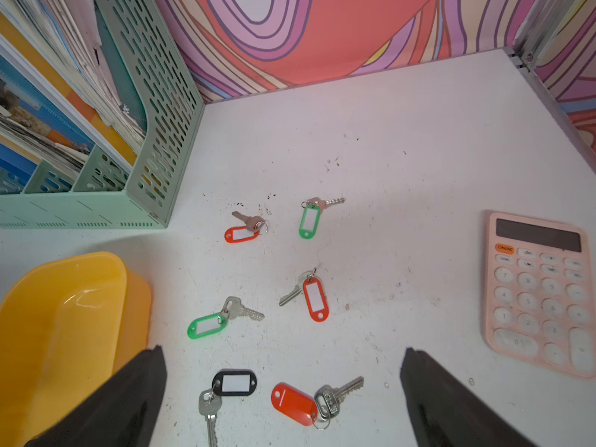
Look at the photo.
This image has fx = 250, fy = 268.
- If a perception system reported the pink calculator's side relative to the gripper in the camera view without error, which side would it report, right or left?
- Right
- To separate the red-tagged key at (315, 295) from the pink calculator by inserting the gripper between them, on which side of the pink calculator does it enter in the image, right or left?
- Left
